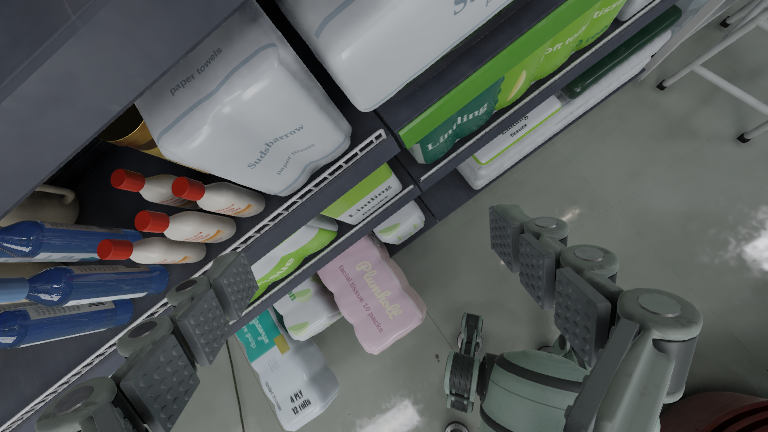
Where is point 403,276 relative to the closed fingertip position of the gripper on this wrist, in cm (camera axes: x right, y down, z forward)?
(7.5, 19.6, 92.7)

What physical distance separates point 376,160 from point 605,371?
16.21 inches

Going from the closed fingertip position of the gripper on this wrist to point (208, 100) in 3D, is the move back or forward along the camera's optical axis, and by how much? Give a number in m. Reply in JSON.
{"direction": "forward", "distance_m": 0.111}

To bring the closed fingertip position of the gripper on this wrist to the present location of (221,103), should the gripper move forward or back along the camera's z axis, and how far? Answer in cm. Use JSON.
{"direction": "forward", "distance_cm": 11.4}

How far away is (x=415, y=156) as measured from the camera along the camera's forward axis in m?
0.68

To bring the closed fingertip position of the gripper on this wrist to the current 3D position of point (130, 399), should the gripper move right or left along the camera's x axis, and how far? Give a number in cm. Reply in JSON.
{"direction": "left", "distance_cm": 6.1}

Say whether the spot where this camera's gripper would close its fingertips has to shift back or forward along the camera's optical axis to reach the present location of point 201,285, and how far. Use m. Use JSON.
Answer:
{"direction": "back", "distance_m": 0.029}

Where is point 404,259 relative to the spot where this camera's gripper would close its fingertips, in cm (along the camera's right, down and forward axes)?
(9.3, 16.7, 114.0)

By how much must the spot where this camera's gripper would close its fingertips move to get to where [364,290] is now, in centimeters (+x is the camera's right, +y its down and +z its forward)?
(-5.5, 22.3, 83.7)

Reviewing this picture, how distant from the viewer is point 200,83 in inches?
10.40

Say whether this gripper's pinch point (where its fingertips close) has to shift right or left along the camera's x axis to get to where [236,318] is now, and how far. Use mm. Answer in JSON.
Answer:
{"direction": "left", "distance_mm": 56}

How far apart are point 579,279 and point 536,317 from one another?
1.24m

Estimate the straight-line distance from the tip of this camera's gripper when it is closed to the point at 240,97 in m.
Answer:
0.20

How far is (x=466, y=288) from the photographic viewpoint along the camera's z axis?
121.9 centimetres

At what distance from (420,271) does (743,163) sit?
47.13 inches

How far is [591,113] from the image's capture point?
1.21 metres

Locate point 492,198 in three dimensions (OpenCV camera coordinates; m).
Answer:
(0.439, -0.071, 1.244)

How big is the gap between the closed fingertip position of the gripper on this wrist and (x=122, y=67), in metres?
0.16

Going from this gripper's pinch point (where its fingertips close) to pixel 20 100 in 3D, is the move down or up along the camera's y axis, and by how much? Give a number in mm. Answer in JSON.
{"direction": "up", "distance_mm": 72}

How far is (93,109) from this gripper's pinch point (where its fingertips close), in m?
0.17
